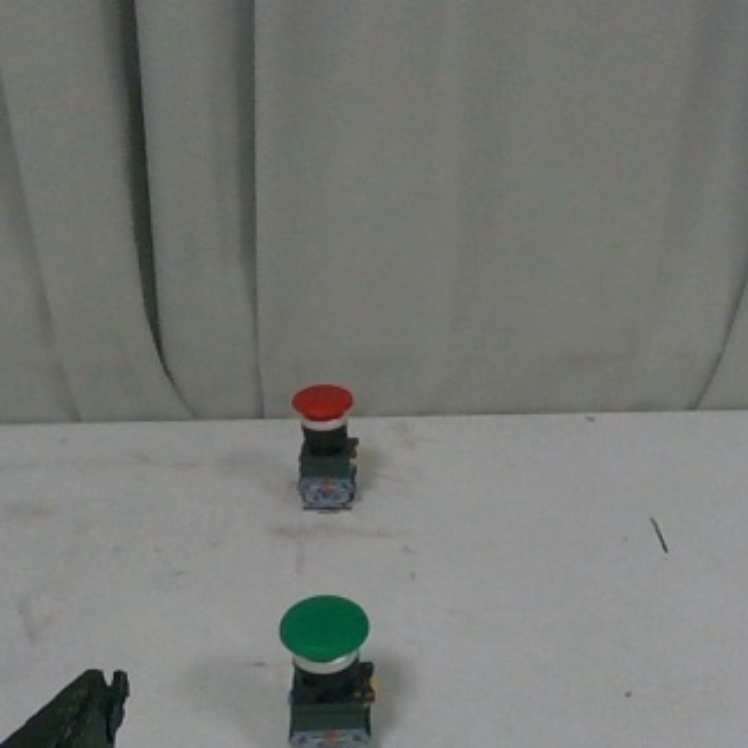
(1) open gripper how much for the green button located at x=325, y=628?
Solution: 4 centimeters or so.
